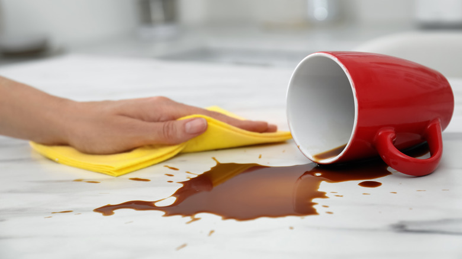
In this image, the depth of the mug rim is roughly 54.2 cm.
The real-world width of the red mug is close to 7.7 cm.
A straight line from the mug rim at <355, 104> to the folded yellow cloth at <161, 152> would be 16.1 cm long.
Size-wise, of the mug rim and the red mug, the bigger one is the red mug.
